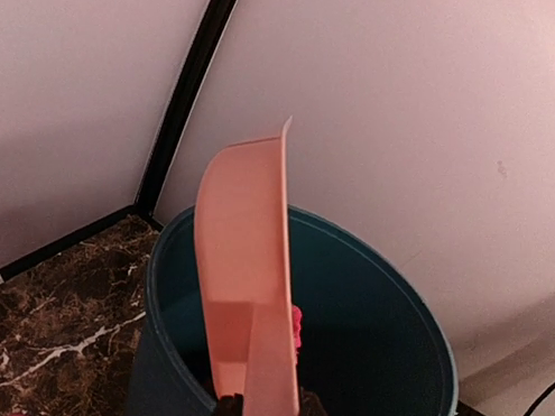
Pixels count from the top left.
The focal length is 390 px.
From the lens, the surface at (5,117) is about 344 millimeters away.
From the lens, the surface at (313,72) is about 560 millimeters away.
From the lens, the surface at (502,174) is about 498 millimeters away.
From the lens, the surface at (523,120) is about 463 millimeters away.
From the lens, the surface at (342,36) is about 525 millimeters away.
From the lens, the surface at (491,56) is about 455 millimeters away.
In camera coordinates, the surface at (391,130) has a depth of 544 millimeters.
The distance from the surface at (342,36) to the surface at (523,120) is 291 millimeters.
